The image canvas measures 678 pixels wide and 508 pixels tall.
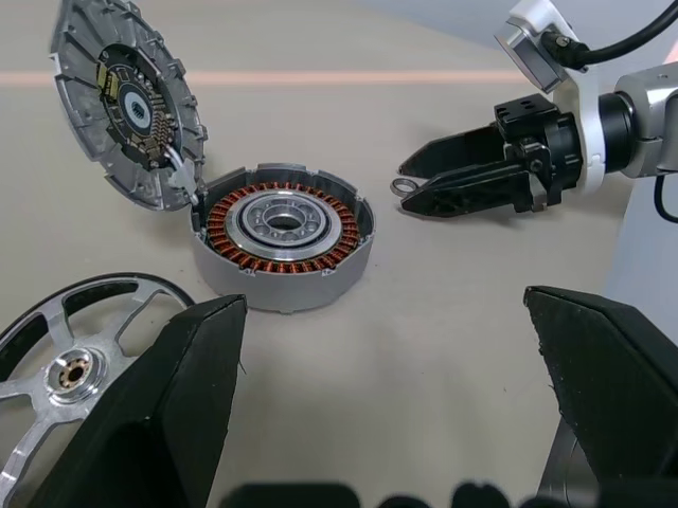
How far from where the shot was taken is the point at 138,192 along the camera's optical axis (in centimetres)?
16.0

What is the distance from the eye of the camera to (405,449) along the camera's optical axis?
15.2 cm

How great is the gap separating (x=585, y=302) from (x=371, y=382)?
0.340 ft

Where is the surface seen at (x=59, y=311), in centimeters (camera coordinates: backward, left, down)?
(-14.7, 10.0, 1.9)

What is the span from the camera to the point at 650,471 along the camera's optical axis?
0.063 metres

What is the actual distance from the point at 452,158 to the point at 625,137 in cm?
9.7

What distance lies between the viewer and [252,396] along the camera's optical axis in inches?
6.14

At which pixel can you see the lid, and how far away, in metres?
(124, 100), 0.161 metres

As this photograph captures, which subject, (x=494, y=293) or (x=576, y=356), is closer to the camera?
(x=576, y=356)

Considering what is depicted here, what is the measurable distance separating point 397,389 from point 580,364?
9.7 centimetres

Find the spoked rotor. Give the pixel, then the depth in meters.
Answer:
[66, 366], 0.132 meters

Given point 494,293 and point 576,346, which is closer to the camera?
point 576,346

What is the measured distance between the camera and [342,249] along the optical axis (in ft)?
0.623

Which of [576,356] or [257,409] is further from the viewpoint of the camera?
[257,409]

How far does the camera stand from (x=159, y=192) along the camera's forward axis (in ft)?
0.560

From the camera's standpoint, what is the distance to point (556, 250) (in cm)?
25.5

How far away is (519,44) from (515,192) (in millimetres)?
77

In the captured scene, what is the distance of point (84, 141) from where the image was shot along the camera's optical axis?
13.6 cm

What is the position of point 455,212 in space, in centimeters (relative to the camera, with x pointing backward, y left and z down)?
(-25.0, -6.8, -2.7)
